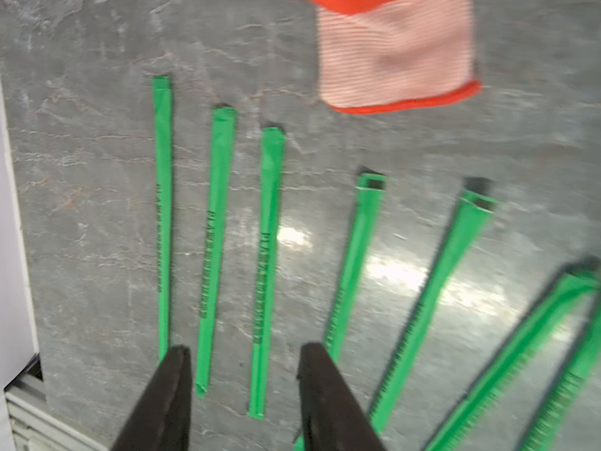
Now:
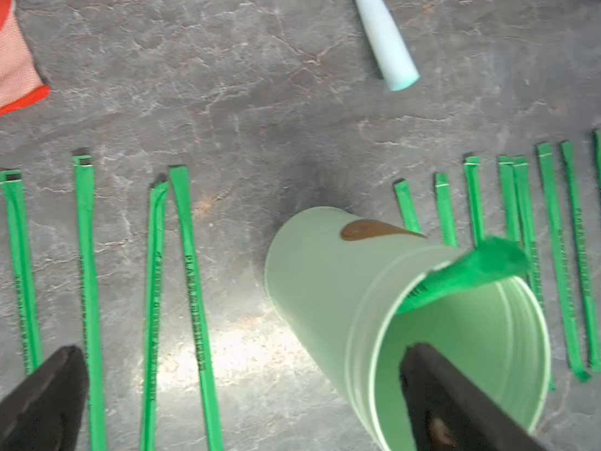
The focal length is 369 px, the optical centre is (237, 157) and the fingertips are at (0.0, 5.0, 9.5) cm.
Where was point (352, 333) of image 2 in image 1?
out of view
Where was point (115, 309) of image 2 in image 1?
[434, 366]
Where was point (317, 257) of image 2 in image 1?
out of view
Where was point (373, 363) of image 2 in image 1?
out of view
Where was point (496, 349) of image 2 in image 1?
out of view
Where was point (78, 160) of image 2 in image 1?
[472, 196]
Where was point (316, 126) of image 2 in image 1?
out of view
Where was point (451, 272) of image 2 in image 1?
out of view
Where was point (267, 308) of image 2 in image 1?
out of view
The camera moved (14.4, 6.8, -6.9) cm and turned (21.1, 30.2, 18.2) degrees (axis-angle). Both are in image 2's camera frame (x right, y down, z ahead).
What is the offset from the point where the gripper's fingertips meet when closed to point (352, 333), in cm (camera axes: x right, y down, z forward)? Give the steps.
Same point in image 1: out of view, so can't triangulate
Depth ~ 18.0 cm
Right of the camera ~ 5.6 cm
Down from the camera ~ 8.0 cm
From the fingertips = (right, down, depth) - fingertips = (5.6, 8.0, 18.0) - (0.0, 5.0, 9.5) = (5.6, 3.0, 8.5) cm
Is that point where the fingertips would close? no
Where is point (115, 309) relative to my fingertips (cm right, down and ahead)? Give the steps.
Same point in image 1: (434, 366)
Lens distortion: small
Corrected for the turn = (434, 366) rotated by (-21.1, -30.2, -18.2) degrees = (326, 475)
Parallax in x = 326 - 115 = 211 px
Pixels from centre = 326 - 237 = 89 px
Depth = (focal length * move right - pixels from centre * move ahead) / parallax = (369 * 14.4 - 89 * (-6.9)) / 211 = (5313.6 - (-614.1)) / 211 = 5927.7 / 211 = 28.1 cm
Right of the camera ~ -9.2 cm
Down from the camera ~ 10.9 cm
From the fingertips = (right, down, depth) - fingertips = (-9.2, 10.9, 28.1) - (0.0, 5.0, 9.5) = (-9.2, 5.9, 18.6) cm
Is that point where the fingertips would close? no
